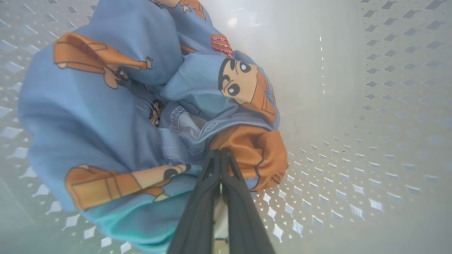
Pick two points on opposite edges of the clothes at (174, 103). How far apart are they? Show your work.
Physical span ≈ 13.5 cm
Opposite edges: (59, 201), (238, 50)
Span in the image = √((238 - 59)² + (201 - 50)²) = 234 px
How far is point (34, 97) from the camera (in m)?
0.076
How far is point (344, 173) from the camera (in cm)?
12.3
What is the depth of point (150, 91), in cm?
11.8
